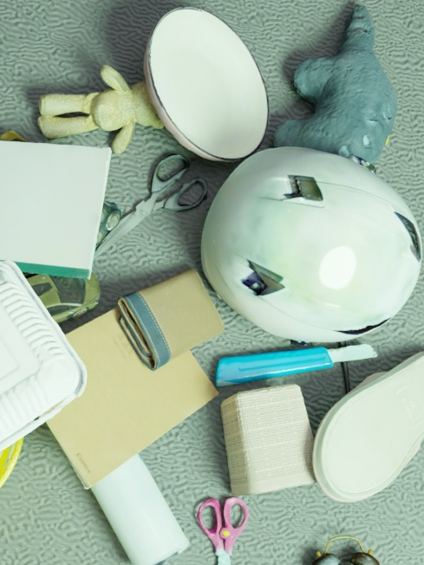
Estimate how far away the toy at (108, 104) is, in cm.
94.7
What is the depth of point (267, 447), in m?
0.854
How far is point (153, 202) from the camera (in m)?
0.951
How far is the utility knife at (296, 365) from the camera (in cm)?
94.9
